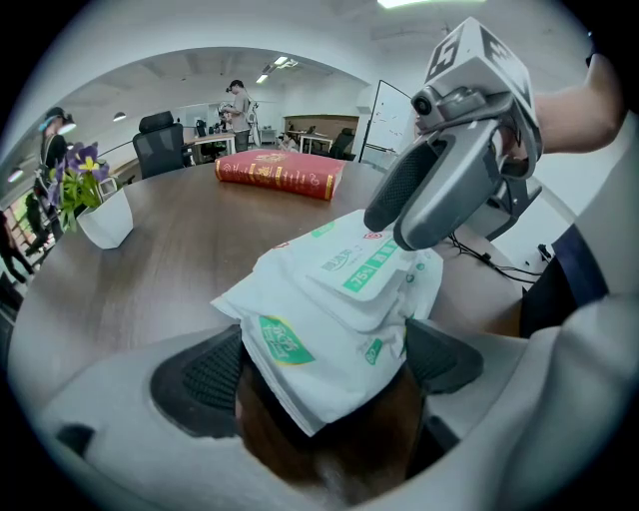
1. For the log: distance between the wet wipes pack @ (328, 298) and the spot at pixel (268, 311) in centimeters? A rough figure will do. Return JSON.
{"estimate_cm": 4}
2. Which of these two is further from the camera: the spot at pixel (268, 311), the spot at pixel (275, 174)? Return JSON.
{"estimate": "spot at pixel (275, 174)"}
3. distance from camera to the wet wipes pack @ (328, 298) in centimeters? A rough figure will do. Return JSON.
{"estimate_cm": 9}
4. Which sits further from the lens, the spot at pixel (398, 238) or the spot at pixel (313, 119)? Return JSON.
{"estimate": "spot at pixel (313, 119)"}
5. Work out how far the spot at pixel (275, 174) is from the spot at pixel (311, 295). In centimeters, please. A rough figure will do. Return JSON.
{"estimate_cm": 26}
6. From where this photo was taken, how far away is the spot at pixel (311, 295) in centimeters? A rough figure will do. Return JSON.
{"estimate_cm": 9}
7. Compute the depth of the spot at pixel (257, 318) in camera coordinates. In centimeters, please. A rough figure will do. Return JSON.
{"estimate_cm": 8}
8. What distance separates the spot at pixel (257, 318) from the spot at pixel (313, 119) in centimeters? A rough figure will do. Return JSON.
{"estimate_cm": 526}
